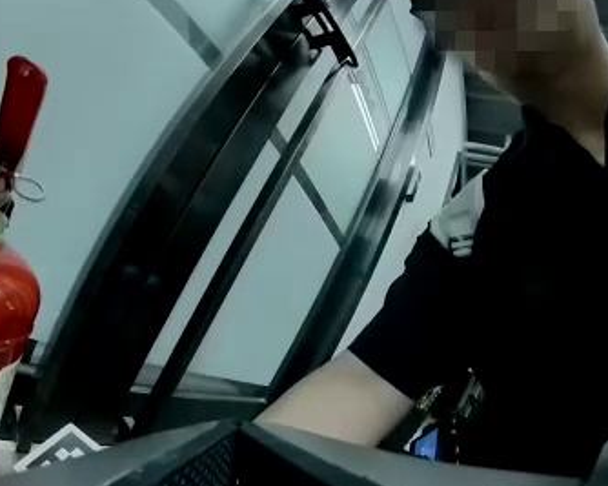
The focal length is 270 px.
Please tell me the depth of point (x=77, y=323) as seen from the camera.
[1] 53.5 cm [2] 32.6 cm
[2]
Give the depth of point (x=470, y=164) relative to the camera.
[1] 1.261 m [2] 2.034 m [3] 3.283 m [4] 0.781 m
[3]
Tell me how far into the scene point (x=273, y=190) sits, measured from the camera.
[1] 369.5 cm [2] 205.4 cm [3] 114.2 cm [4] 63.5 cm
[4]
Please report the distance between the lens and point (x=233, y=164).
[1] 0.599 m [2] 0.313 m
[1]
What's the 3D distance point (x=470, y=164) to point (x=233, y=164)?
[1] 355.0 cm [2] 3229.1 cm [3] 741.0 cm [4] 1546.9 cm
[1]
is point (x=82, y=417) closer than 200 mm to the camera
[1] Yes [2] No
[2]
